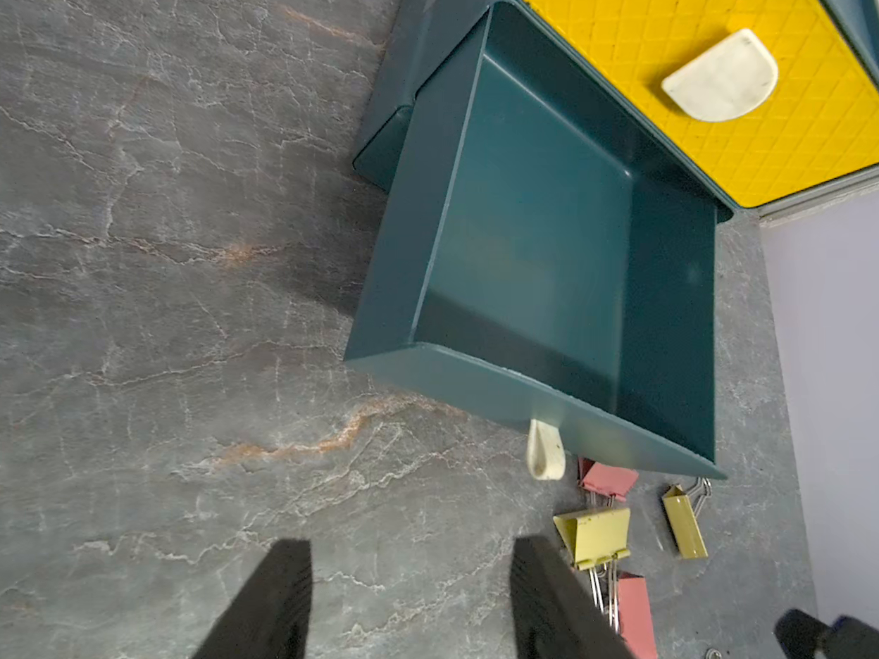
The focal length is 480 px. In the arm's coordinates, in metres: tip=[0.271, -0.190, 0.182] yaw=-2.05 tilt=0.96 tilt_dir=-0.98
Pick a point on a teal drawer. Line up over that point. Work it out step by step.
Teal drawer: at (548, 257)
Going straight down, the gripper lands at: (206, 507)
Offset right in the picture ≈ 0.157 m
Offset up in the picture ≈ 0.127 m
Picture right, in the arm's axes = (cos(yaw), sin(yaw)) = (cos(-2.05), sin(-2.05)) = (-0.461, -0.887)
Picture up, in the arm's axes = (-sin(yaw), cos(yaw)) = (0.887, -0.461)
Move = offset right × picture right + offset up × picture up = 0.157 × (-0.461, -0.887) + 0.127 × (0.887, -0.461) = (0.040, -0.198) m
New position = tip + move = (0.271, -0.190) + (0.040, -0.198) = (0.311, -0.388) m
Distance to move = √(0.040² + (-0.198)²) = 0.202 m
Lined up already (within 0.02 m)? 0.202 ≥ 0.02, so no
